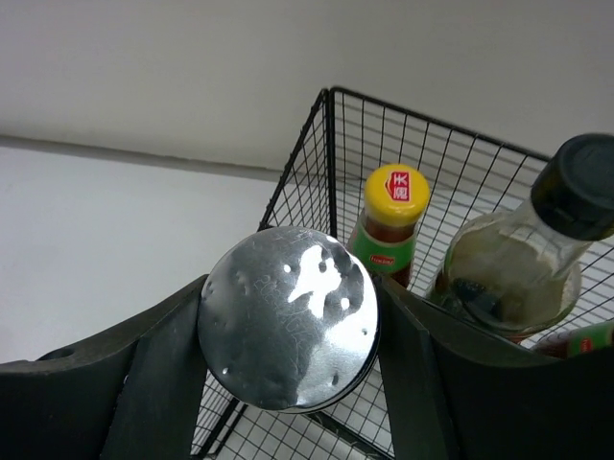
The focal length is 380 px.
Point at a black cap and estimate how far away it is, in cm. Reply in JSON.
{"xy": [572, 192], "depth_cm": 11.7}
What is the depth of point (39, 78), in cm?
45.3
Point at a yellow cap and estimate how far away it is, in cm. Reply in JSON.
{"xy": [397, 194], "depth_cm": 19.0}
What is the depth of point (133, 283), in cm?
42.4
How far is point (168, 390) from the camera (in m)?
0.10
